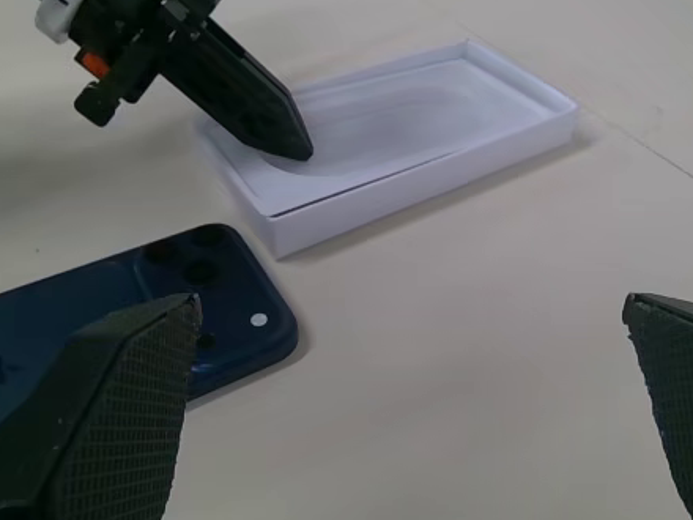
What's the range from the camera to the spot at pixel (145,377), in m? A rough figure will do.

Maybe 0.08 m.

The spot at pixel (214,219) is how far from the camera, in m? A rough figure will do.

Around 0.26 m.

How far would I have to move to get from the spot at pixel (85,353) to the spot at pixel (482,57) in a straight line, in m? A rough figure will do.

I get 0.32 m.

For the spot at pixel (482,57) and the spot at pixel (85,353), which is farther from the camera?

The spot at pixel (482,57) is farther.

does the spot at pixel (522,54) sit further than 0.8 m away from the lens
Return a boolean.

False

Depth reading at the spot at pixel (281,267), in m? A rough figure will do.

The depth is 0.24 m.

What's the length of the vector from the spot at pixel (214,219) to the spot at pixel (522,54), in m? A rough figure will do.

Roughly 0.21 m.

